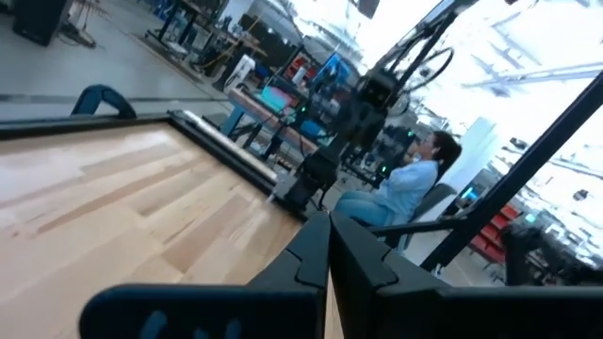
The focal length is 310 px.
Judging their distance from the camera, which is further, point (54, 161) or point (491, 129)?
point (491, 129)

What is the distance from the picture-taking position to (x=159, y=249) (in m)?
0.39

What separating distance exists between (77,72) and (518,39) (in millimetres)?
4608

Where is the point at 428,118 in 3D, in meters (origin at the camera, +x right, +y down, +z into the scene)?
(1.812, -0.782, 4.419)

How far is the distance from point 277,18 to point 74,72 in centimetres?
291.9

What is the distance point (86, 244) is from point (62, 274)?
1.83 inches

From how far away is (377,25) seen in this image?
4239 millimetres

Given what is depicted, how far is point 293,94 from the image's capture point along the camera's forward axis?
280.9cm

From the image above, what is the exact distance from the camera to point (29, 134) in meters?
0.40

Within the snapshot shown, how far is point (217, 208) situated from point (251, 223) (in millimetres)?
71

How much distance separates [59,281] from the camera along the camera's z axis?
0.907 ft

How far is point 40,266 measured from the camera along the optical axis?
27.6 centimetres

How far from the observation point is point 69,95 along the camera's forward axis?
2303mm

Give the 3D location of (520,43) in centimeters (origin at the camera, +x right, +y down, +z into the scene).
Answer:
(251.8, -148.8, 350.0)

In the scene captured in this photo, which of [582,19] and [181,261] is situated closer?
[181,261]

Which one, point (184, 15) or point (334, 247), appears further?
point (184, 15)

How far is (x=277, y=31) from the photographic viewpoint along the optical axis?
183.32 inches
